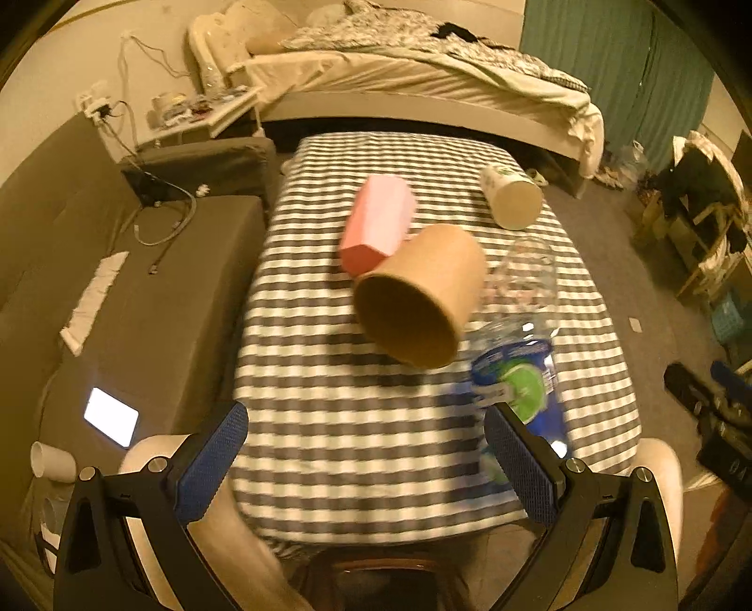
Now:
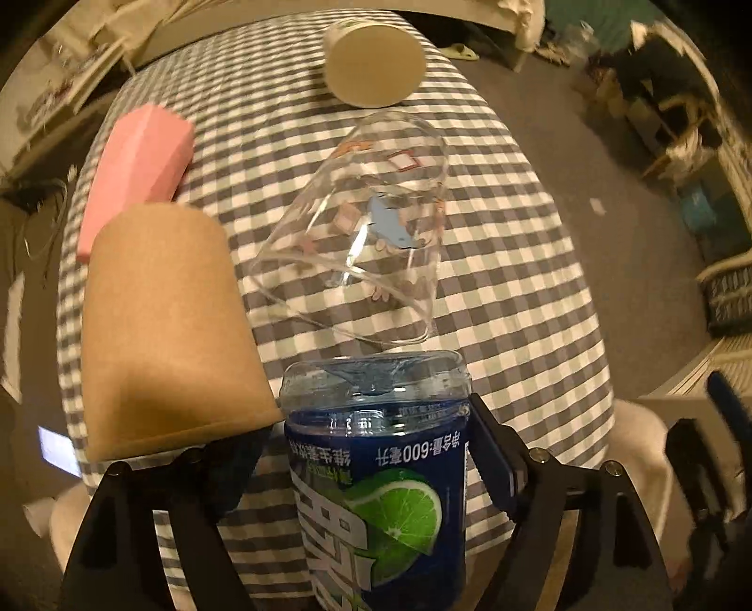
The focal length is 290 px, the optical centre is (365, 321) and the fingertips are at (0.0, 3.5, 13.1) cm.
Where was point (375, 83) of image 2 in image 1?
[516, 215]
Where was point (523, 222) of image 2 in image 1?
[593, 330]
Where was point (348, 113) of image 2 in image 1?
[497, 229]
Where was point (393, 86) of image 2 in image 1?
[524, 219]
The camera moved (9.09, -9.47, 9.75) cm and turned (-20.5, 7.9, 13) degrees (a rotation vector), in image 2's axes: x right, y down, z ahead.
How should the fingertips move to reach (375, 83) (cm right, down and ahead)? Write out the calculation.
In image 1: (516, 215)
Lens distortion: too large to triangulate
Depth by eye ≈ 15.0 cm
Right of the camera ≈ 0.7 cm
Down from the camera ≈ -16.5 cm
From the fingertips = (right, down, depth) - fingertips = (0.7, -16.5, 15.0) - (0.0, 3.5, 13.1) = (0.7, -20.0, 1.9) cm
Between the fingers? no
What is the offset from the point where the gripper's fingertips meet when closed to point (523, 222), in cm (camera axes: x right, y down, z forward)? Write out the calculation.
In image 1: (593, 330)
Lens distortion: too large to triangulate
Depth by eye ≈ 16.0 cm
Right of the camera ≈ 10.3 cm
Down from the camera ≈ -6.4 cm
From the fingertips = (right, down, depth) - fingertips = (10.3, -6.4, 16.0) - (0.0, 3.5, 13.1) = (10.3, -9.9, 2.9) cm
Between the fingers? no
